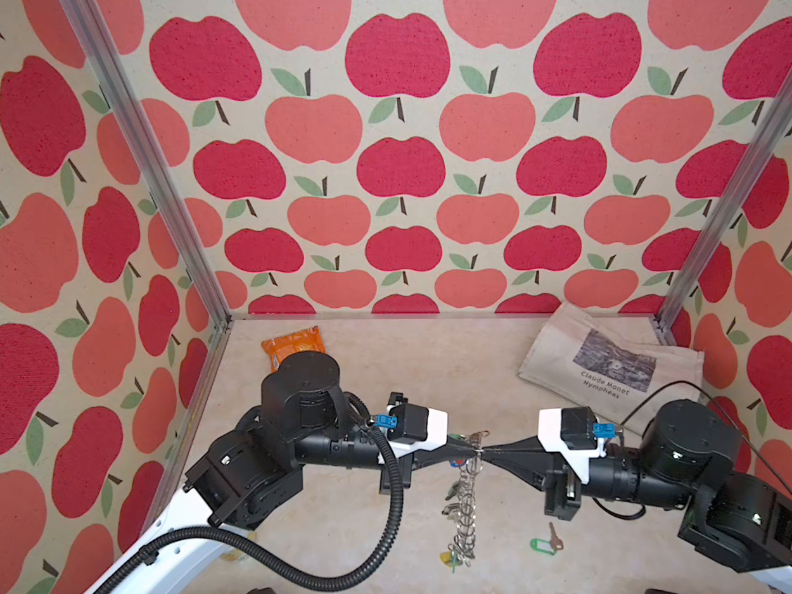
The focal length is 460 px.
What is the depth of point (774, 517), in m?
0.425
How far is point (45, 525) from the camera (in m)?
0.690
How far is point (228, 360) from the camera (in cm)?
115.7
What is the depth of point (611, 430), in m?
0.401
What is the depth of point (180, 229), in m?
1.053
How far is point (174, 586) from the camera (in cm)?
41.7
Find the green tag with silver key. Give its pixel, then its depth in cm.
(550, 546), 85.0 cm
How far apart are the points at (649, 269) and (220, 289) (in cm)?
110.8
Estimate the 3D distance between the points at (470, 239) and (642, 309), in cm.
52.9
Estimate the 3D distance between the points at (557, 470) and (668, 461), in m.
0.099
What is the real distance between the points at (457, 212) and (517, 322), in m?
0.344
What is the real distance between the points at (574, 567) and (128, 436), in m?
0.869
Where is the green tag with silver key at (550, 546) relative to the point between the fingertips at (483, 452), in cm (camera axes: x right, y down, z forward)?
17.1, 24.0, 33.6
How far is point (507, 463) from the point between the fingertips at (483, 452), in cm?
2.9
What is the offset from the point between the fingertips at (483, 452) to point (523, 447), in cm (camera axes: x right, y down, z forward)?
3.8, -1.0, -2.6
